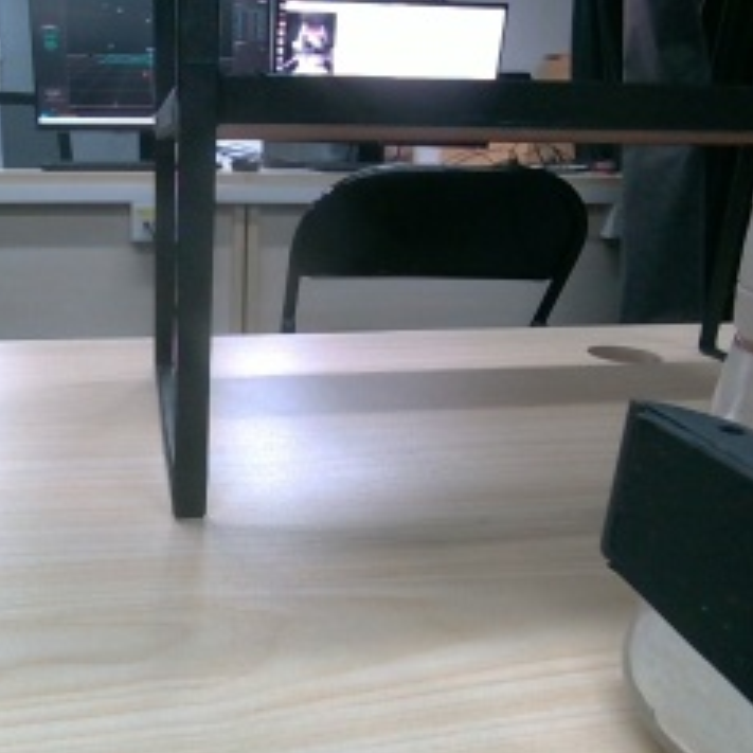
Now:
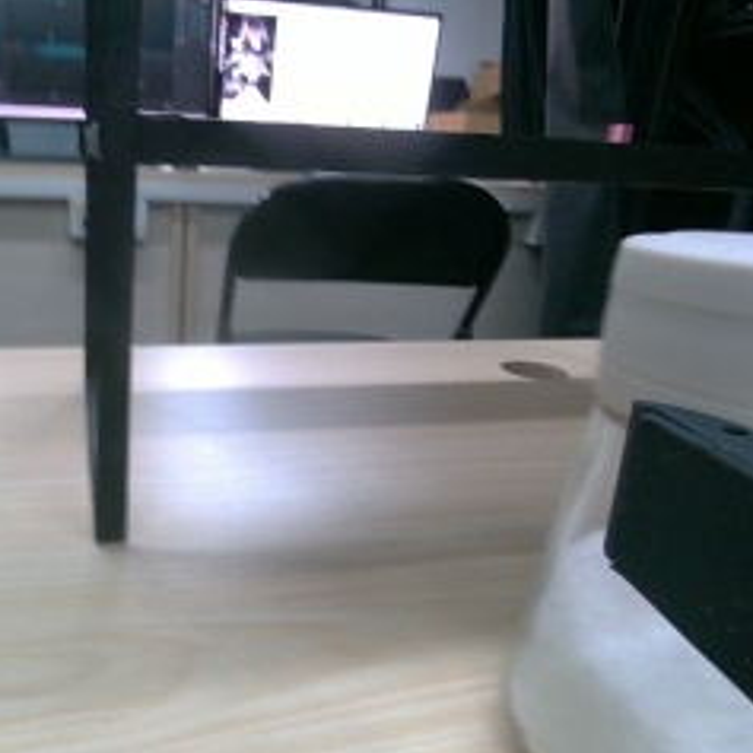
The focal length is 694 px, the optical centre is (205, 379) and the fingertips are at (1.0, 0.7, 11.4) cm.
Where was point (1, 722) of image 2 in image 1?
[84, 687]
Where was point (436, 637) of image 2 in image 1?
[540, 614]
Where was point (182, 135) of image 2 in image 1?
[262, 92]
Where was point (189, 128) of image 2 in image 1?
[269, 85]
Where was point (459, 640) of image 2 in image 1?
[564, 618]
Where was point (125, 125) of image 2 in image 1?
[205, 83]
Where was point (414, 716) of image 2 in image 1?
[523, 693]
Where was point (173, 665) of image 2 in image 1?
[260, 636]
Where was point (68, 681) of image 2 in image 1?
[153, 650]
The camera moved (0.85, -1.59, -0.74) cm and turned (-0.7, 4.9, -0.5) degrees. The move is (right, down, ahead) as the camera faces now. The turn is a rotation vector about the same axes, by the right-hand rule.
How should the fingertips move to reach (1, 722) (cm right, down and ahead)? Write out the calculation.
In image 1: (84, 687)
Lens distortion: small
With the camera's turn undone = (84, 687) rotated by (0.7, -4.9, 0.5) degrees = (20, 681)
Parallax in y = 681 − 722 = -41 px
Pixels from centre = 681 − 379 = 302 px
Depth = (focal length × move down − pixels from centre × move ahead) ÷ parallax = (694 × (-1.59) − 302 × (-0.74)) ÷ (-41) = (-1103.46 − (-223.48)) ÷ (-41) = -879.98 ÷ (-41) = 21.5 cm
Right of the camera ≈ -6.4 cm
Down from the camera ≈ 10.8 cm
Offset = (right, down, depth) − fingertips = (-6.4, 10.8, 21.5) − (1.0, 0.7, 11.4) = (-7.4, 10.1, 10.1) cm
Between the fingers? no
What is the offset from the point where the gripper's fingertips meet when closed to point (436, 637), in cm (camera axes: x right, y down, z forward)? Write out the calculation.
In image 1: (540, 614)
Lens distortion: small
With the camera's turn undone = (540, 614) rotated by (0.7, -4.9, 0.5) degrees = (466, 599)
Parallax in y = 599 − 637 = -38 px
Pixels from centre = 599 − 379 = 220 px
Depth = (focal length × move down − pixels from centre × move ahead) ÷ parallax = (694 × (-1.59) − 220 × (-0.74)) ÷ (-38) = (-1103.46 − (-162.8)) ÷ (-38) = -940.66 ÷ (-38) = 24.8 cm
Right of the camera = (x − centre x) × depth ÷ focal length = (436 − 205) × 24.8 ÷ 694 = 8.3 cm
Down from the camera = (y − centre y) × depth ÷ focal length = (637 − 379) × 24.8 ÷ 694 = 9.2 cm
Offset = (right, down, depth) − fingertips = (8.3, 9.2, 24.8) − (1.0, 0.7, 11.4) = (7.3, 8.5, 13.4) cm
Between the fingers? no
